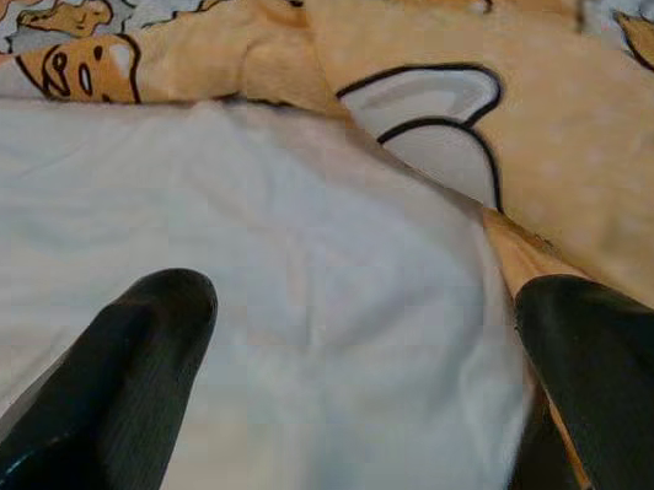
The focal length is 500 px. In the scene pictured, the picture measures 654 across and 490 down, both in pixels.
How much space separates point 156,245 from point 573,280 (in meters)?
0.28

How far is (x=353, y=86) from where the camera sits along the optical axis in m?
0.38

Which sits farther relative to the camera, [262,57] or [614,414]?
[262,57]

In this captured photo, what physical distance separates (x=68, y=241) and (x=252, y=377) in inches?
6.77

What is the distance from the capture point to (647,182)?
0.29 meters

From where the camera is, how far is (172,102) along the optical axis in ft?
1.48

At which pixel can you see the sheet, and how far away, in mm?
[301,322], 285 mm

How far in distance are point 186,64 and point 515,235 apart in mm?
320

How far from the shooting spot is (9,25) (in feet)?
1.98

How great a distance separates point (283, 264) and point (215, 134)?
15.8 cm

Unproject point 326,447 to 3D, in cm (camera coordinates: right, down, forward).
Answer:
(0.0, 9.9, 24.3)

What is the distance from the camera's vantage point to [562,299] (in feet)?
0.30

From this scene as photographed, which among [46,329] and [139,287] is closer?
[139,287]

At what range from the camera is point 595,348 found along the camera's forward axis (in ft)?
0.26

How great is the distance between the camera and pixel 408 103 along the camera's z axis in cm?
35.8

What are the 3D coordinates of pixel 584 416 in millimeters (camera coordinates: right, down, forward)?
(42, 28, 81)

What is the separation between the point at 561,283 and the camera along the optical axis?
0.10m

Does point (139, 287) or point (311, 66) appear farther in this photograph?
point (311, 66)
